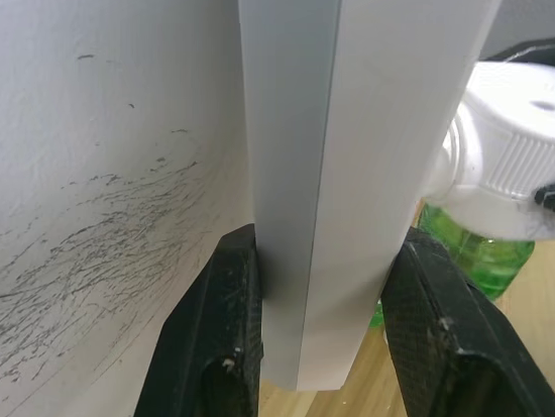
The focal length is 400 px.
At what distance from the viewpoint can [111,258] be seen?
0.114 m

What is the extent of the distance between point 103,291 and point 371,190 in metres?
0.091

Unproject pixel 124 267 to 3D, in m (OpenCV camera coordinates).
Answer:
(-0.046, 0.018, 0.122)

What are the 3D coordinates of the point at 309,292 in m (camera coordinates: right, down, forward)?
(0.006, 0.017, 0.081)

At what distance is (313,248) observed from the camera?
2.83 inches

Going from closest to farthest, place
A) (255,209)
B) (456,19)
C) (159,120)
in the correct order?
(456,19)
(255,209)
(159,120)

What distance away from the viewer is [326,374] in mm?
114

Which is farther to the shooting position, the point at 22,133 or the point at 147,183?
the point at 147,183

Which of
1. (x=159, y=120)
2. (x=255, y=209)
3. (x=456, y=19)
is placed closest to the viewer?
(x=456, y=19)

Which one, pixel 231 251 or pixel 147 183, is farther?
pixel 147 183

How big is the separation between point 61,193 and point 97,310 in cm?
4.8

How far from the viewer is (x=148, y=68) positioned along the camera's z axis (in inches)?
3.66

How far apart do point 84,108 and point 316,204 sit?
5.4 centimetres

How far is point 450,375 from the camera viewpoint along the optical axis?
59mm

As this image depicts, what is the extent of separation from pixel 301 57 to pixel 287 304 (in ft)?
0.174

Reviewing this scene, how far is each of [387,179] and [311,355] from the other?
0.060 metres

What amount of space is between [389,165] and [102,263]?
8.6 cm

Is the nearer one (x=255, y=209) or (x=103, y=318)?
(x=255, y=209)

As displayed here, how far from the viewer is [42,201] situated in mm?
85

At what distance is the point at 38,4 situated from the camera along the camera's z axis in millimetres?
67

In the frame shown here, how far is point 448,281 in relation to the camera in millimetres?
67

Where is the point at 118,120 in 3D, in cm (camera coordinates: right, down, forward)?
(-3.7, -2.0, 9.2)

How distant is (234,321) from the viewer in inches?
2.51
